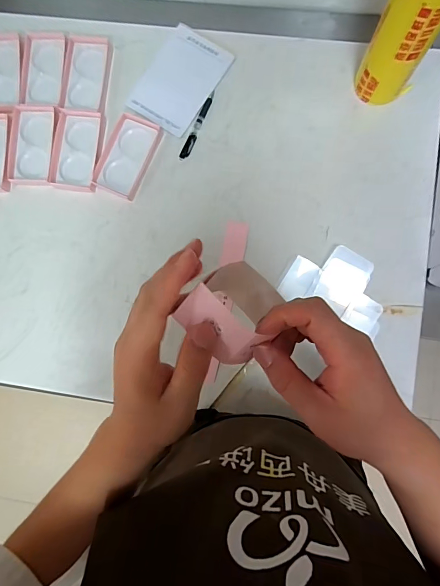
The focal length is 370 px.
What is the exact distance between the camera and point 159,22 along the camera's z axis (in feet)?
2.36

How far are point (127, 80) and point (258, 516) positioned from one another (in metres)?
0.74

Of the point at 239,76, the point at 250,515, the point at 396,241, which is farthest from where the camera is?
the point at 239,76

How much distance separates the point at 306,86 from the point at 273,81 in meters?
0.06

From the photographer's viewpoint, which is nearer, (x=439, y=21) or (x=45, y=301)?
(x=439, y=21)

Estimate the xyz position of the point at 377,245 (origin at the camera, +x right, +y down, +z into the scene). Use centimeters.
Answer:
(27.1, -8.2, 62.8)

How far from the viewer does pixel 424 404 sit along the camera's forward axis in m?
1.47

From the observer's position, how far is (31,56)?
27.94 inches

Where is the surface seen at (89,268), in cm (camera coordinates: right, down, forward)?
(-23.5, -4.3, 66.1)

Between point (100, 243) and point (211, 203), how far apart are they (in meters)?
0.21

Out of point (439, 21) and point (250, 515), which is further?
point (439, 21)

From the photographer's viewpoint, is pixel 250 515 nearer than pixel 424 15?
Yes

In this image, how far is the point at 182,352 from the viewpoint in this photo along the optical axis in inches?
10.12

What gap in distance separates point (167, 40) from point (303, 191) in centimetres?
39.8

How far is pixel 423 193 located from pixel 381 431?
521 mm

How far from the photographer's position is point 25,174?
697 mm

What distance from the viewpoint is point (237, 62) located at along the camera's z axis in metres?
0.69

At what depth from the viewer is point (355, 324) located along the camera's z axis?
24.49 inches

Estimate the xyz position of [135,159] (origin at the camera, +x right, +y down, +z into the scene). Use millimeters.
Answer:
(-156, -249, 679)

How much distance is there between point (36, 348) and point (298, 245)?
0.51m

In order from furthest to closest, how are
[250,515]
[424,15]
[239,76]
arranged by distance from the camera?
[239,76] > [424,15] > [250,515]

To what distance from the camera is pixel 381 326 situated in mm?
624

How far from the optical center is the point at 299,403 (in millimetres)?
254
